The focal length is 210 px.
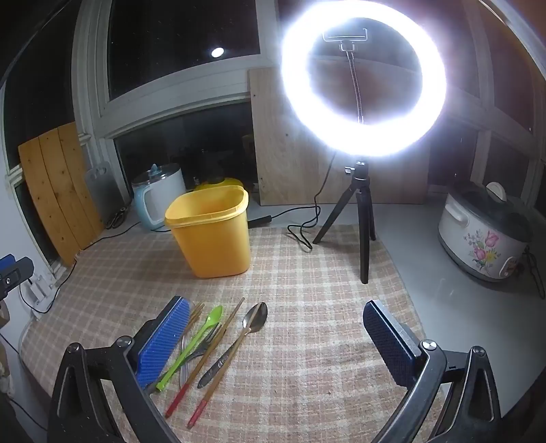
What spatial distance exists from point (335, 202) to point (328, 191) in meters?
0.045

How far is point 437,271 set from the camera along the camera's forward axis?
345mm

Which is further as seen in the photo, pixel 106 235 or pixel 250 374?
pixel 106 235

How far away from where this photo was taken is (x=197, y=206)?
400 millimetres

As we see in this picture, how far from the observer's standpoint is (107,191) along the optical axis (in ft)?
2.071

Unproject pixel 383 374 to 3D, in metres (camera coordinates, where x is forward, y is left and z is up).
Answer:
(0.210, -0.145, -0.186)

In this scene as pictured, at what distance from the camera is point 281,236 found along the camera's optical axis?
491mm

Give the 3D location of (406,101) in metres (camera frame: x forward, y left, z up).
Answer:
(0.432, -0.388, 0.402)

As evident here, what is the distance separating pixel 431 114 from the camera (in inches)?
7.08

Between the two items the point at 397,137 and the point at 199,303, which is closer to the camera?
the point at 397,137

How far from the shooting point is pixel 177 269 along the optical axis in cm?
42.0

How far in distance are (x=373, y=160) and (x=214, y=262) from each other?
508 mm

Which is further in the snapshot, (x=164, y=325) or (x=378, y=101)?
(x=378, y=101)

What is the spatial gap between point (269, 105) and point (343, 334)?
554mm

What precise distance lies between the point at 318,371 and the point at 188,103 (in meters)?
0.720

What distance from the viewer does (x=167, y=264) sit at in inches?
17.06

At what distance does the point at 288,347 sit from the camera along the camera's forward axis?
269mm

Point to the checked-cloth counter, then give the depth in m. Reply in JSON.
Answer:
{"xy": [307, 273], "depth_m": 0.388}

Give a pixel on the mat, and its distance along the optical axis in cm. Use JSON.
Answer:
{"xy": [307, 307], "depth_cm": 32.5}

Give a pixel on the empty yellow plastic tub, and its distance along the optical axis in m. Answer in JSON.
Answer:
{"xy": [212, 235], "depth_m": 0.327}
